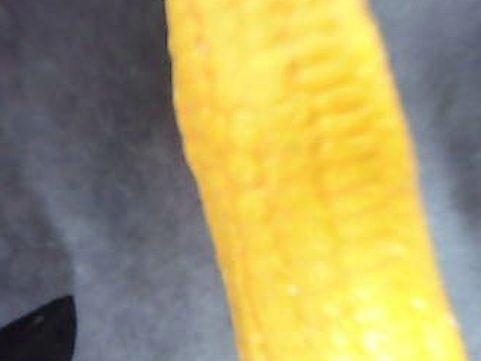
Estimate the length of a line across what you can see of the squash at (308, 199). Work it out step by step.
Actual size ≈ 3.8 cm
Endpoints: (209, 225), (416, 171)
Size in pixels = √((416 − 209)² + (225 − 171)²) = 214 px
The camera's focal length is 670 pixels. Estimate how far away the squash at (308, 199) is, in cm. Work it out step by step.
Depth = focal length × actual size / size in pixels = 670 × 3.8 / 214 = 11.9 cm
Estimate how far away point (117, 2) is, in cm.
13.6
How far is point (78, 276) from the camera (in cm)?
14.2
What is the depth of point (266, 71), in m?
0.108
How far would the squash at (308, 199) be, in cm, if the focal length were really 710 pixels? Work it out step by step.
Depth = focal length × actual size / size in pixels = 710 × 3.8 / 214 = 12.6 cm
